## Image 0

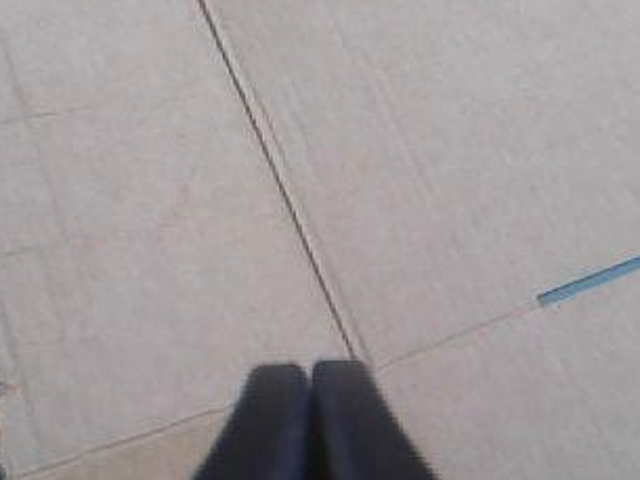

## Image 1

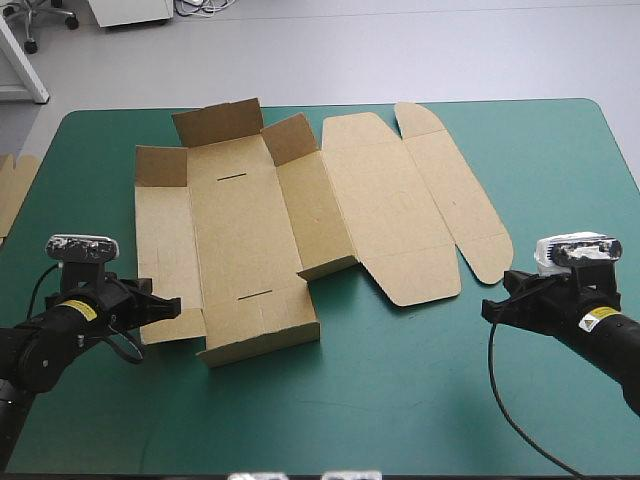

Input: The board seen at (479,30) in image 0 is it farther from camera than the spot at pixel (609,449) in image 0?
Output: yep
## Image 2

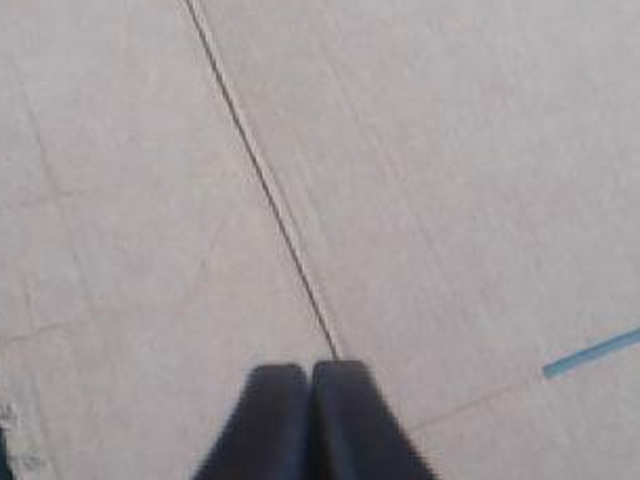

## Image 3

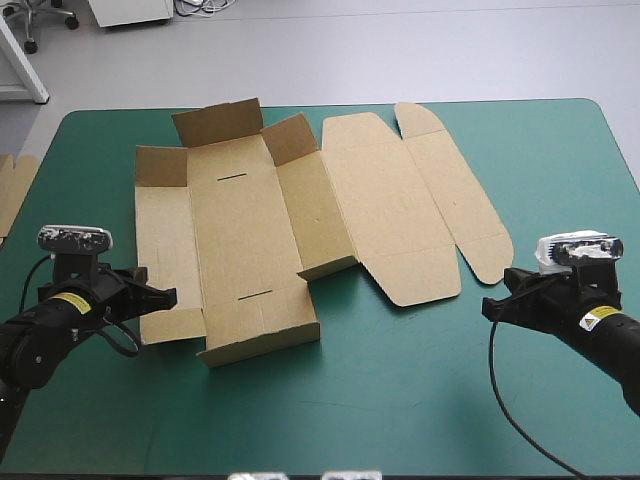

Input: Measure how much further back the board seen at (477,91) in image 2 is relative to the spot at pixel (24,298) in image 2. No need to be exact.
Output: 5 cm
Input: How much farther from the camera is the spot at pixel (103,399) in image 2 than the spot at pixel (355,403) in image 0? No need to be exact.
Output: 19 cm
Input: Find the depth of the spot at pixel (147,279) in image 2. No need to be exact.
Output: 31 cm
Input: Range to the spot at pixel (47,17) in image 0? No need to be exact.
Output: 32 cm
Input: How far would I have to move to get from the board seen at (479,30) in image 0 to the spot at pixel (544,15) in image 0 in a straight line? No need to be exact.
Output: 2 cm
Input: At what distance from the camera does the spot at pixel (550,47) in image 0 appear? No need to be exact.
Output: 34 cm
